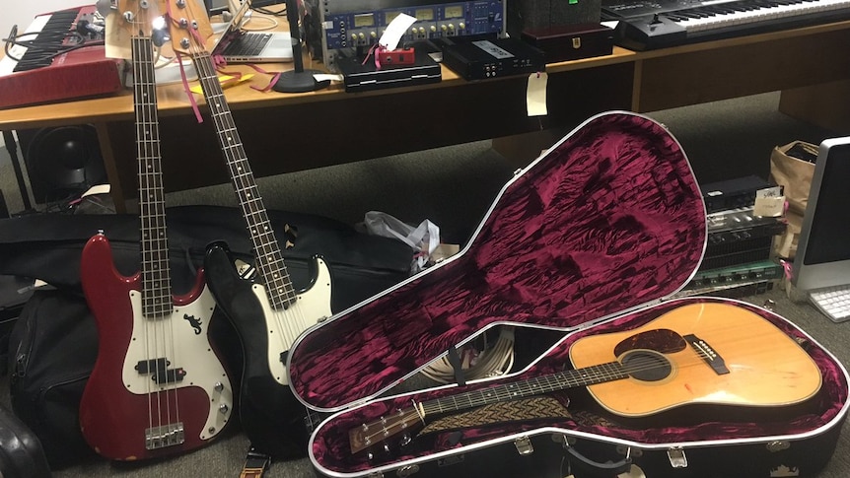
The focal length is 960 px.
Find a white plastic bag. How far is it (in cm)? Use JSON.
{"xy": [405, 235], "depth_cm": 261.0}
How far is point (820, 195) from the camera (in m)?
2.332
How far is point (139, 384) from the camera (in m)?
2.048
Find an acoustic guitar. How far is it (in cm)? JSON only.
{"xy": [649, 374], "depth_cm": 204.8}
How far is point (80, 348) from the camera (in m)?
2.110
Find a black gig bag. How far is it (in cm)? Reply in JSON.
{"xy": [52, 372], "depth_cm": 206.6}
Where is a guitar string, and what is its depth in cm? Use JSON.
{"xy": [143, 213], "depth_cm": 204.9}
